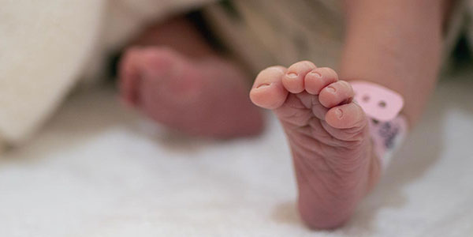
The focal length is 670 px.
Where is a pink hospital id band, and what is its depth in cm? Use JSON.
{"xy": [382, 117], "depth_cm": 29.8}
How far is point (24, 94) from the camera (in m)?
0.348
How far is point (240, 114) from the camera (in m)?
0.388
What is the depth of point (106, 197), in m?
0.336
